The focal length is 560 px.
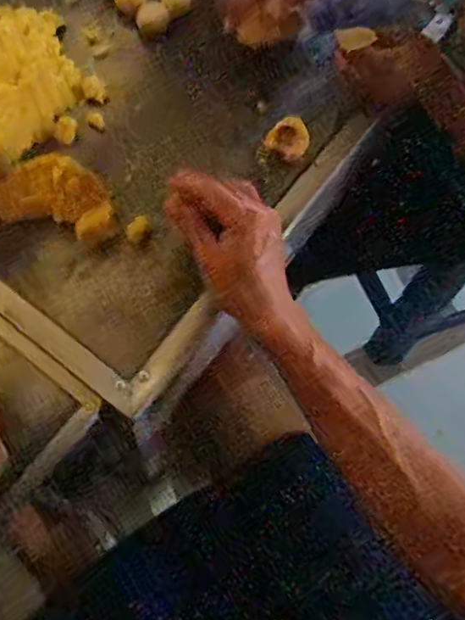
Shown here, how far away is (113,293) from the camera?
49.0 cm

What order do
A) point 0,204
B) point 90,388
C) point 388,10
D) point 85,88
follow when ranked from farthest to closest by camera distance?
point 388,10
point 85,88
point 0,204
point 90,388

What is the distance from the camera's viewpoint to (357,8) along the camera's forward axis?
0.75 metres

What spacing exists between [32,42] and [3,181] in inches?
7.03

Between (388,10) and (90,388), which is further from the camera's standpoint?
(388,10)

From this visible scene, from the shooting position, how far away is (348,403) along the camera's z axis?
462 millimetres

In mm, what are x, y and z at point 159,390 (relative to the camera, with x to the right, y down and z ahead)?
(-61, 65, 468)

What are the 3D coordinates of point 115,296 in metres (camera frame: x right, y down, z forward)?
(-0.104, -0.013, 0.489)

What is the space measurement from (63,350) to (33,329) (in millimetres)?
34

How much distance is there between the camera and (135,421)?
461 millimetres

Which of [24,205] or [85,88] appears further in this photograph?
[85,88]

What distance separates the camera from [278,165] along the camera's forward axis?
56.2 cm

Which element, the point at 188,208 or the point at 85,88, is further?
the point at 85,88

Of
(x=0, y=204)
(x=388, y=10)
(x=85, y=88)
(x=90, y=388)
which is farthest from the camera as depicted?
(x=388, y=10)

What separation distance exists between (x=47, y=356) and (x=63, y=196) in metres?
0.15

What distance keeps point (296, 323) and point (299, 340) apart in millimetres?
14

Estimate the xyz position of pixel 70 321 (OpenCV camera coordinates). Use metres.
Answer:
(-0.143, 0.009, 0.485)

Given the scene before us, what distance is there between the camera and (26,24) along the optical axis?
582 mm

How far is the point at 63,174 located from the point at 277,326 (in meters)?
0.24

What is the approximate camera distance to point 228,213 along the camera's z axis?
46.4 cm

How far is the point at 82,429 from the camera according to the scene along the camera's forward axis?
1.479 ft

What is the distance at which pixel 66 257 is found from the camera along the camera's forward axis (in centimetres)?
50.2

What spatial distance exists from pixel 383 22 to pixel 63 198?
0.53 meters
